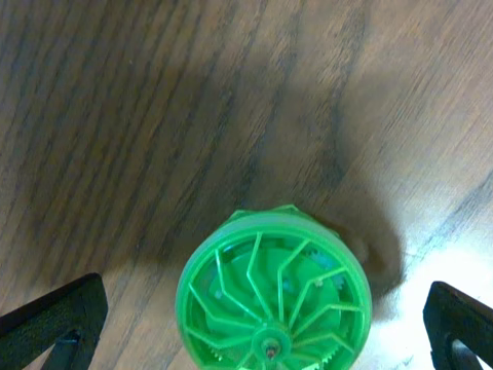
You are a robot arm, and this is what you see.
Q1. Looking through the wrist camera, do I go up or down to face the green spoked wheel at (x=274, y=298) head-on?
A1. up

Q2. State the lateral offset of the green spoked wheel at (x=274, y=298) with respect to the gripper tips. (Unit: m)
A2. 0.003 to the right

